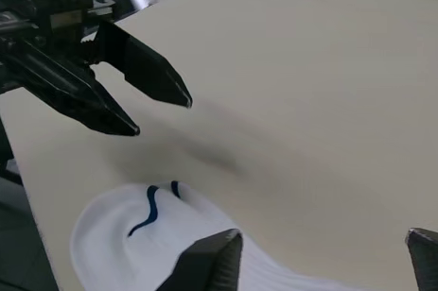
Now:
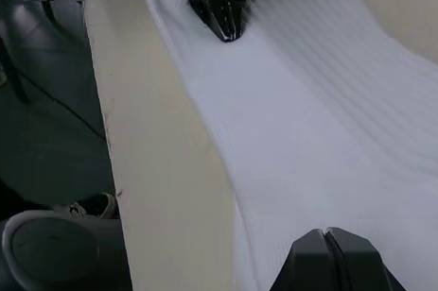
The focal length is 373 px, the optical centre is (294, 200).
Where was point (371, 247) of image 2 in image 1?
on the gripper
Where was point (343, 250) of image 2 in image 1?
on the gripper
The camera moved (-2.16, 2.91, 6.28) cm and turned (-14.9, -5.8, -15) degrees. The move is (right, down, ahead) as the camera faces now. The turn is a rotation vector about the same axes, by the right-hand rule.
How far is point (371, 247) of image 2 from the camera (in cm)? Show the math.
Same point in image 1: it moves with the camera, so can't triangulate
Depth ~ 7.8 cm
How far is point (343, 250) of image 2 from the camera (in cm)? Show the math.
Same point in image 1: it moves with the camera, so can't triangulate
Depth ~ 7.4 cm
